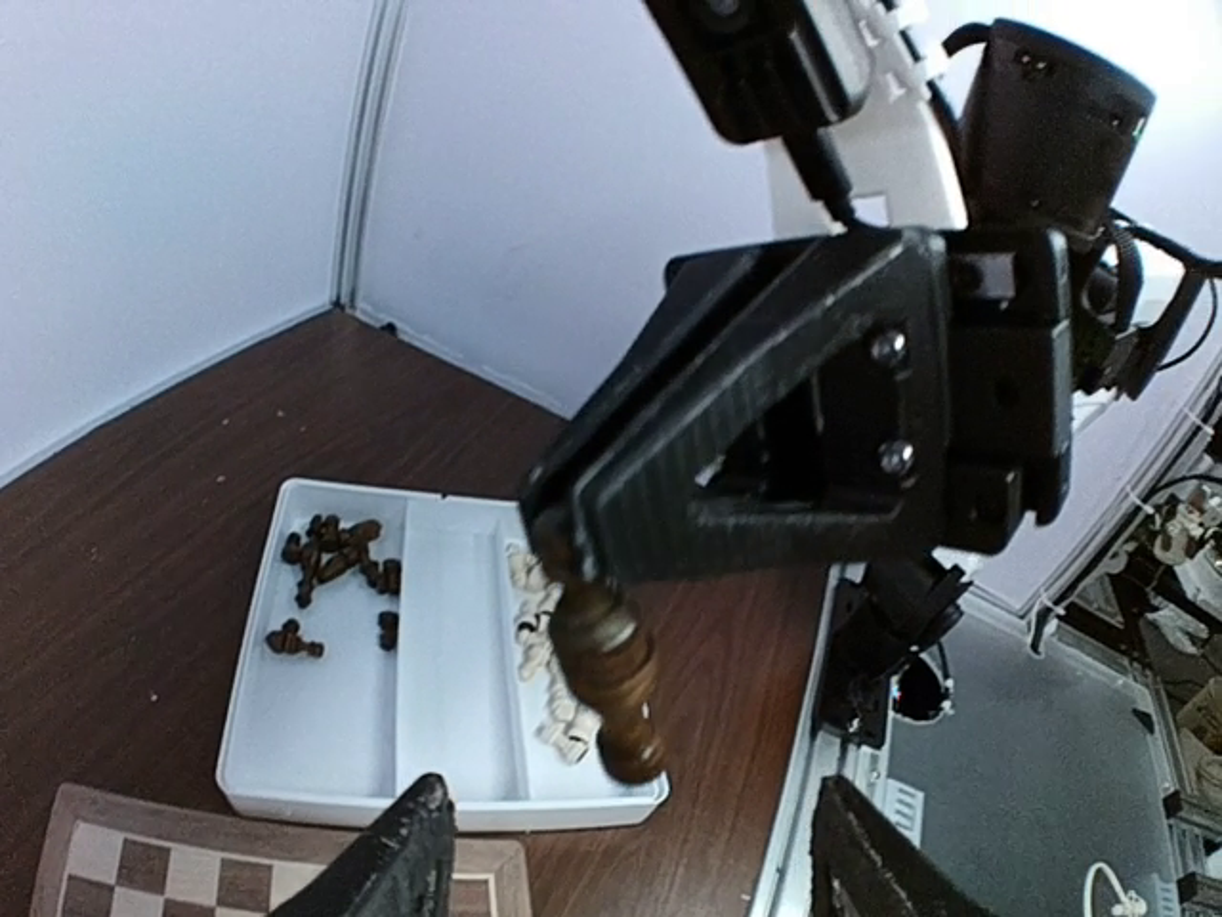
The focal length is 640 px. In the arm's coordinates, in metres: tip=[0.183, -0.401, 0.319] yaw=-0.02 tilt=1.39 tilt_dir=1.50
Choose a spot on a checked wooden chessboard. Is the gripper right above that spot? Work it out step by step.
Checked wooden chessboard: at (210, 868)
Spot straight below the gripper: below the picture
Error right in the picture ≈ -0.158 m
Error up in the picture ≈ 0.037 m
Picture right, in the arm's axes = (cos(yaw), sin(yaw)) = (cos(-0.02), sin(-0.02)) = (1.000, -0.020)
Picture up, in the arm's axes = (-sin(yaw), cos(yaw)) = (0.020, 1.000)
Move = error right × picture right + error up × picture up = -0.158 × (1.000, -0.020) + 0.037 × (0.020, 1.000) = (-0.157, 0.040) m
Goal = tip + move = (0.183, -0.401) + (-0.157, 0.040) = (0.026, -0.361) m
Length of the move = √((-0.157)² + 0.040²) = 0.162 m
Lined up (within 0.02 m)? 0.162 ≥ 0.02, so no
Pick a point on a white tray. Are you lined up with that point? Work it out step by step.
White tray: at (333, 734)
Spot straight below the gripper: below the picture
Error right in the picture ≈ -0.118 m
Error up in the picture ≈ 0.155 m
Picture right, in the arm's axes = (cos(yaw), sin(yaw)) = (cos(-0.02), sin(-0.02)) = (1.000, -0.020)
Picture up, in the arm's axes = (-sin(yaw), cos(yaw)) = (0.020, 1.000)
Move = error right × picture right + error up × picture up = -0.118 × (1.000, -0.020) + 0.155 × (0.020, 1.000) = (-0.115, 0.157) m
Goal = tip + move = (0.183, -0.401) + (-0.115, 0.157) = (0.068, -0.244) m
Length of the move = √((-0.115)² + 0.157²) = 0.195 m
Lined up (within 0.02 m)? 0.195 ≥ 0.02, so no
